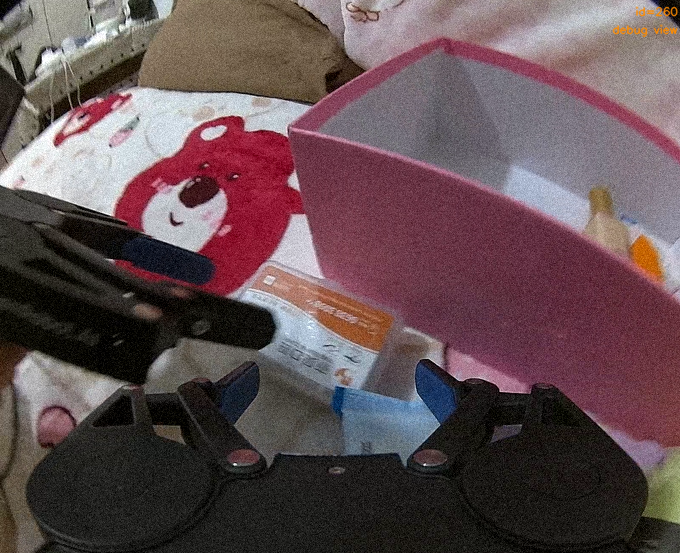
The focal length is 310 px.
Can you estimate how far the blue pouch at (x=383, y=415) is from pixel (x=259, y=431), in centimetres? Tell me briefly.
About 7.0 centimetres apart.
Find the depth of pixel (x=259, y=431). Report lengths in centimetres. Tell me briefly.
15.4 centimetres, roughly.
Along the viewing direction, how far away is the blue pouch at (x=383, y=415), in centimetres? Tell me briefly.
Estimated at 12.6 centimetres.
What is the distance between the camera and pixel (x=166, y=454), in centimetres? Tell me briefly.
Roughly 5.3 centimetres.
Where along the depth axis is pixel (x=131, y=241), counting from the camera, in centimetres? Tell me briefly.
About 13.7 centimetres from the camera.
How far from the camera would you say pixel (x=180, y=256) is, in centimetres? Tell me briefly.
Depth: 15.3 centimetres.
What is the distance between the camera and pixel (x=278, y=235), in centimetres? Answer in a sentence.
It's roughly 22.6 centimetres from the lens.
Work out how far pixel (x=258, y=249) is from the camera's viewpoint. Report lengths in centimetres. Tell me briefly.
22.0 centimetres, roughly.
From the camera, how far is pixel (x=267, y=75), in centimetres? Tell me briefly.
Estimated at 32.5 centimetres.
